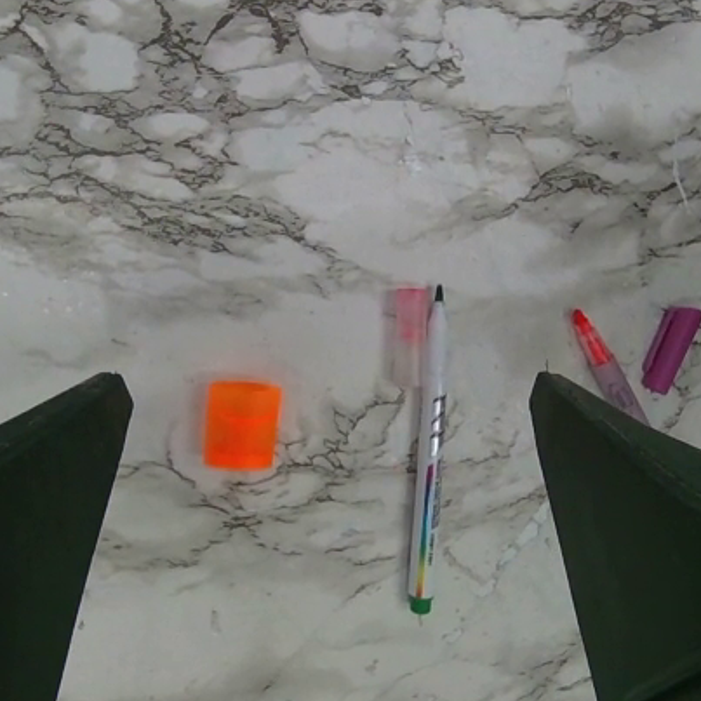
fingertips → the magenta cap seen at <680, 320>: 21.7 cm.
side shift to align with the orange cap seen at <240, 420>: Left: 3.8 cm.
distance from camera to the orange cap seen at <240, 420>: 25.4 cm.
